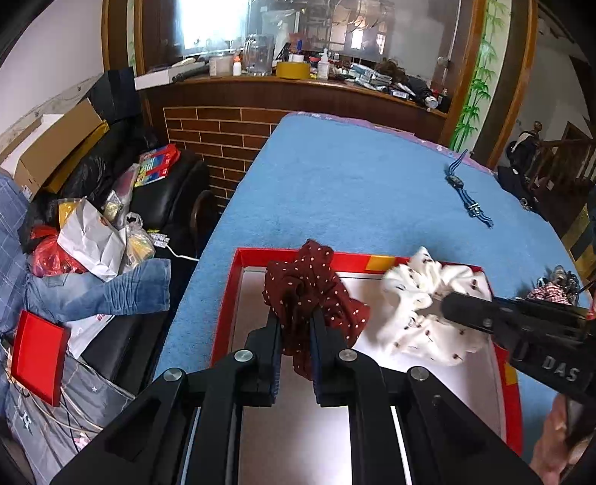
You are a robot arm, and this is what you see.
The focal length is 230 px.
(1) If you stretched a string from the blue tablecloth seen at (354,178) straight to point (195,332), how long would it be? Answer in mm.
Solution: Roughly 304 mm.
(2) Would the blue tablecloth seen at (354,178) be more than 210 mm from the camera in this shot? (Y/N)
Solution: Y.
(3) Estimate, in the real 3D scene, the distance from the dark red polka-dot scrunchie seen at (313,284) to the cluttered sofa seen at (109,224). Answer in mm.
Solution: Roughly 701 mm.
